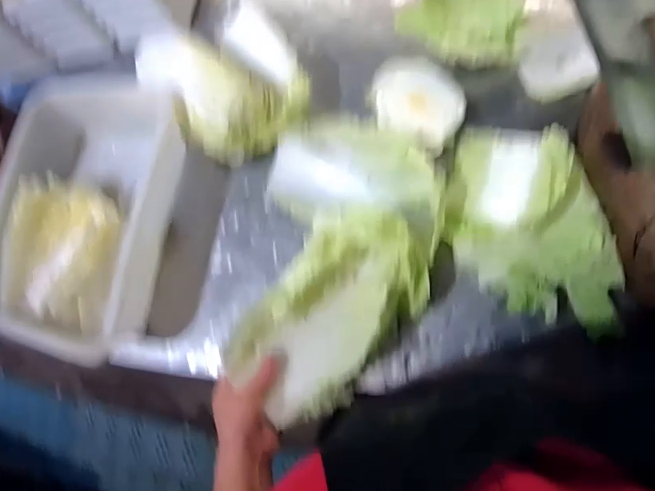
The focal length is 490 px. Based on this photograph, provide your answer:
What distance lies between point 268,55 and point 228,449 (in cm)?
48.3

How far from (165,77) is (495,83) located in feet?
1.38

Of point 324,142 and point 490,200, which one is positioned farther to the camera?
point 324,142

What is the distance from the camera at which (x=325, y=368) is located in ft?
1.69

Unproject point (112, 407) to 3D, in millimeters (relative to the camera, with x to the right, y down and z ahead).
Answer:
(-689, 515, 1407)

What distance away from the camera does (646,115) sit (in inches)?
11.81

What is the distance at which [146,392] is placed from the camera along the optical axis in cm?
141.9

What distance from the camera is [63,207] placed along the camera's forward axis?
0.54m

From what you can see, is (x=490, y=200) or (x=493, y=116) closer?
(x=490, y=200)

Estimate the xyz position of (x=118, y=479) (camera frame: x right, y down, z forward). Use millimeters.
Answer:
(-648, 719, 1297)

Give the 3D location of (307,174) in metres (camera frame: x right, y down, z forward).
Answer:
(-0.025, -0.086, 0.592)

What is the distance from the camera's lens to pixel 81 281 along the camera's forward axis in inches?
21.46

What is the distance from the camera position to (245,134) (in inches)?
22.24

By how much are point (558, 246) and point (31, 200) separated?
2.028 ft

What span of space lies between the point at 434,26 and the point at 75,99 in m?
0.60

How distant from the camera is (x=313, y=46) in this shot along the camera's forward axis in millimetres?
640

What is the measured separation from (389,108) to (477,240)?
0.19 m

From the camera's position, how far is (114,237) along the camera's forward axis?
1.814 ft

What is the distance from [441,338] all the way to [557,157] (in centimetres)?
23.9

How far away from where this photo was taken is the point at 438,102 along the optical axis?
21.91 inches
